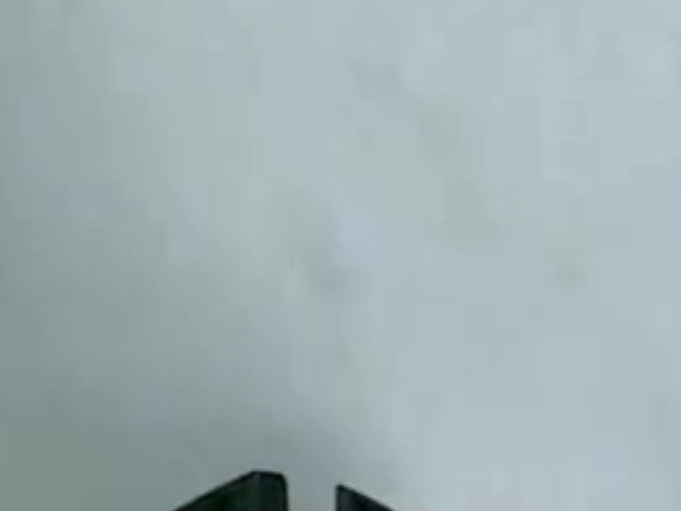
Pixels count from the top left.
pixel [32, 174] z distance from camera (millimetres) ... 163
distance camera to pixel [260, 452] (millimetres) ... 157
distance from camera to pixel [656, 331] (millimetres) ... 162
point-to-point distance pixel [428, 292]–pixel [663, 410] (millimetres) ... 36
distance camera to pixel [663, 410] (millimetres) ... 160
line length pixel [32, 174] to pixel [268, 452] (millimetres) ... 50
